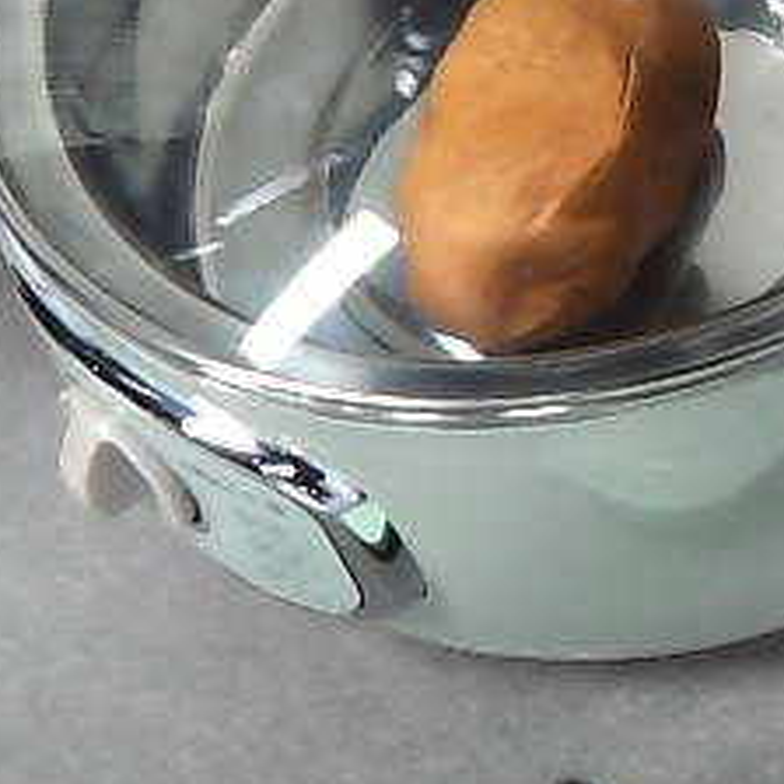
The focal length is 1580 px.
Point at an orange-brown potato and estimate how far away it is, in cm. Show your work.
Location: (558, 152)
Endpoints: (429, 98), (687, 198)
Size in pixels = sqrt((687 - 429)^2 + (198 - 98)^2) = 277 px
Physical size ≈ 6.0 cm
Depth = focal length * physical size / size in pixels = 1580 * 6.0 / 277 = 34.2 cm
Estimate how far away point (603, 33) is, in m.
0.320
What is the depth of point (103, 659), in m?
0.408
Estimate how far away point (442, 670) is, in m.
0.379
